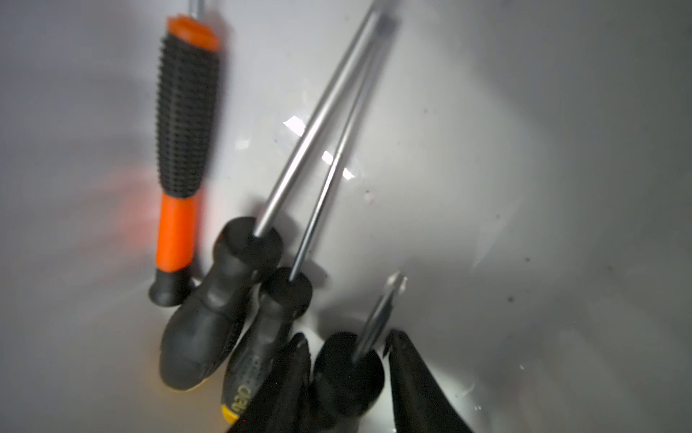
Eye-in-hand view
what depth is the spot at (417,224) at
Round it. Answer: roughly 9 cm
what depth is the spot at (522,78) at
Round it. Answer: roughly 7 cm
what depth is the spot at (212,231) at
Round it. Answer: roughly 10 cm
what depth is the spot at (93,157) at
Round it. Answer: roughly 8 cm
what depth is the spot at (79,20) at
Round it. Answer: roughly 7 cm
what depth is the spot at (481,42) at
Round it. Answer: roughly 7 cm
